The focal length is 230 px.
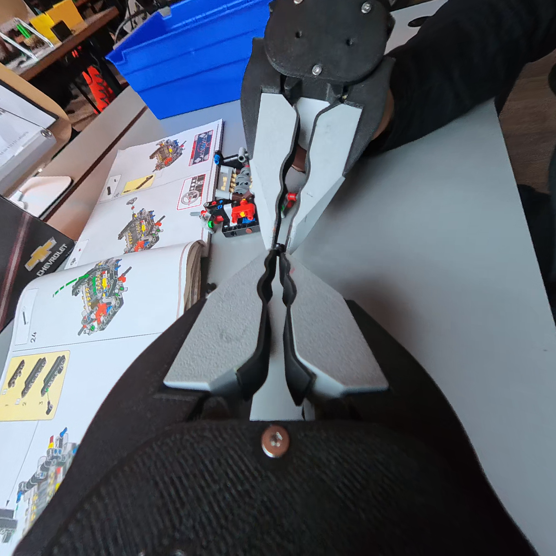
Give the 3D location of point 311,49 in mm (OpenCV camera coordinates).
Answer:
(20, -137, 140)

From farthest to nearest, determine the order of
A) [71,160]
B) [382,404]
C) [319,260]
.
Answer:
1. [71,160]
2. [319,260]
3. [382,404]

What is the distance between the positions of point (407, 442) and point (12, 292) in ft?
1.30

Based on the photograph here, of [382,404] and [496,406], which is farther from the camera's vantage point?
[496,406]

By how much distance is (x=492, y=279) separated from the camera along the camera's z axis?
159mm

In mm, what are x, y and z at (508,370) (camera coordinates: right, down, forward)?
(132, 53, 134)

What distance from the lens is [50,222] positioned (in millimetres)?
361

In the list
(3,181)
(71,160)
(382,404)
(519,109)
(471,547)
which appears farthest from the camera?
(519,109)

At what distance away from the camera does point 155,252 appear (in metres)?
0.22

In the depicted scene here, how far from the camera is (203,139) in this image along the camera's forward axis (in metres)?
0.36

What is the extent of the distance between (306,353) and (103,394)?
0.20 meters

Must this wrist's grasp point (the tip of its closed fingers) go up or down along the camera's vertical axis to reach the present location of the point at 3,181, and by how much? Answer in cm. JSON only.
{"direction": "up", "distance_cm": 11.3}

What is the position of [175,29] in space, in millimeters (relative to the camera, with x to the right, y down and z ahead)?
(-212, -511, 480)

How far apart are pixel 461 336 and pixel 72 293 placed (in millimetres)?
324

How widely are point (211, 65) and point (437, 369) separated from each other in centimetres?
48.9

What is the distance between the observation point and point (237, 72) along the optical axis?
0.37 m

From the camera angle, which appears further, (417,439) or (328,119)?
(328,119)

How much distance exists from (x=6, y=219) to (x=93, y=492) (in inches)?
13.72

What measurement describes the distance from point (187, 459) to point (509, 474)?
0.522 ft

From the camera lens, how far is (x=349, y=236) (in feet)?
0.68

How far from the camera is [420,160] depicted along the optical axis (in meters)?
0.23

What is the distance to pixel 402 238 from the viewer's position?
0.19 metres

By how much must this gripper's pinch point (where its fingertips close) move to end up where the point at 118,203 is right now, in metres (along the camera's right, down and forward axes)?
(-0.226, -0.090, 0.178)

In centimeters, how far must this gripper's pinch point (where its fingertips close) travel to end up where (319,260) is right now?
6.2

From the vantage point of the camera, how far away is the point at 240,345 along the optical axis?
76mm

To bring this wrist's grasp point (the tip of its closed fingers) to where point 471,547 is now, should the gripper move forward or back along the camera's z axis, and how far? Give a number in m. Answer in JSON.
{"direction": "back", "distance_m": 0.115}
